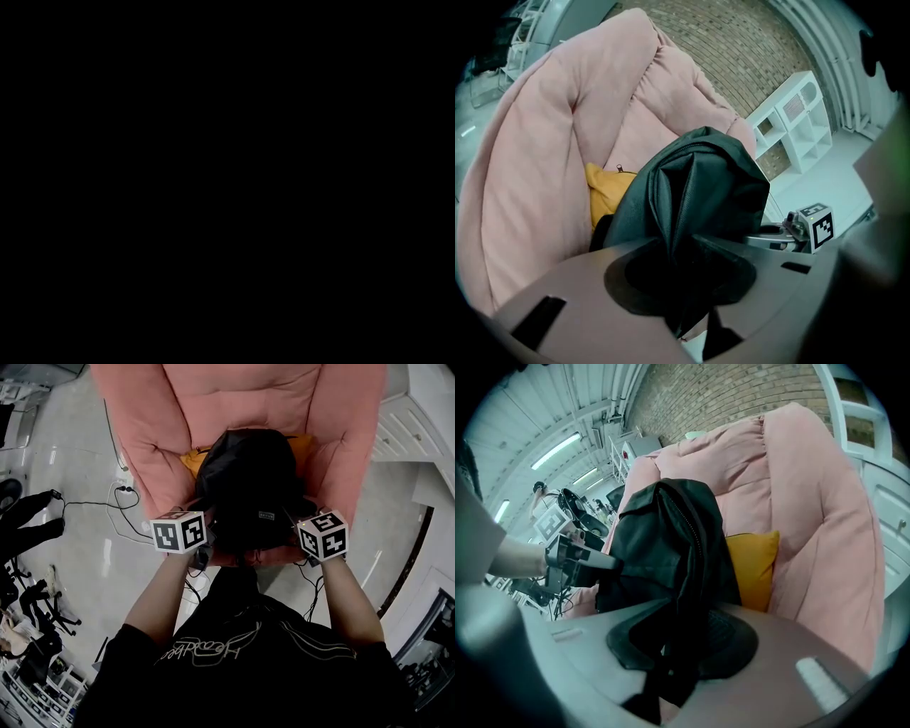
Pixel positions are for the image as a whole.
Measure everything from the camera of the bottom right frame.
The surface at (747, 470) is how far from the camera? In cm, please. Roughly 20.4 cm.
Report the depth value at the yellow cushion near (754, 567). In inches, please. Maybe 6.2 in.
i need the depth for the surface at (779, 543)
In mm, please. I'd say 167 mm.
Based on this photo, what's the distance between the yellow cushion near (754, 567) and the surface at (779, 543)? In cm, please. I'd say 8.3 cm.
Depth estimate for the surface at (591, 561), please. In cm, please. Maybe 15.4 cm.
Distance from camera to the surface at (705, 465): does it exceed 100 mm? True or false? true
